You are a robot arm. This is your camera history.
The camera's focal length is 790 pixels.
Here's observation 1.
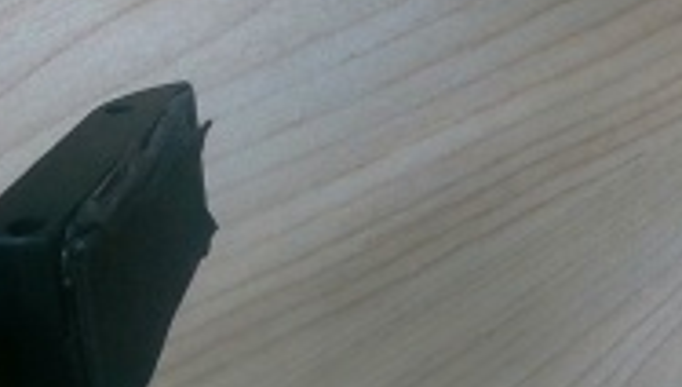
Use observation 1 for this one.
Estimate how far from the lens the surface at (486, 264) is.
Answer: 166 mm.
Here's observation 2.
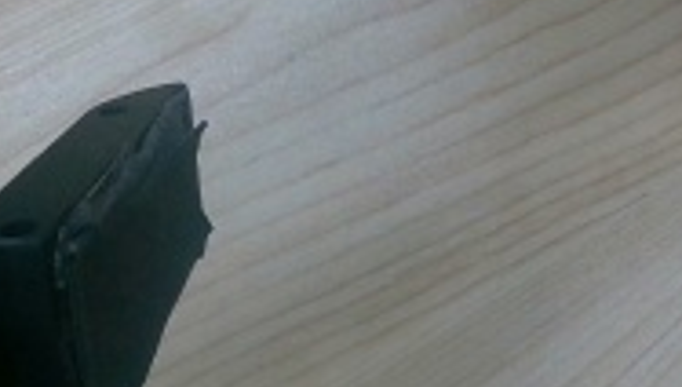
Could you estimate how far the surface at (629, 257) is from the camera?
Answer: 179 mm.
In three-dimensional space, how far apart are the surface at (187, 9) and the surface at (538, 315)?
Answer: 111 mm.
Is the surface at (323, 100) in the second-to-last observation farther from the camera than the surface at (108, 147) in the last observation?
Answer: Yes.
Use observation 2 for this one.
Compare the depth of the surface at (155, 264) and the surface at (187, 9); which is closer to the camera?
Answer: The surface at (155, 264).
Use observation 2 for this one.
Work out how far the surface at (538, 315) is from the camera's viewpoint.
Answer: 178 mm.
